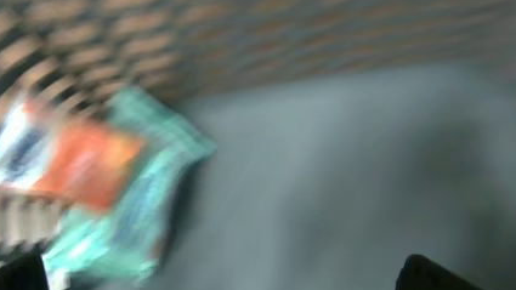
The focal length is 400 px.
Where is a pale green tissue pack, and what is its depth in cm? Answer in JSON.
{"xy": [105, 246], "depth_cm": 24.9}
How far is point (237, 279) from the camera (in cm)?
29.3
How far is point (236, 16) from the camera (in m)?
0.216
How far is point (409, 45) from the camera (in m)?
0.283
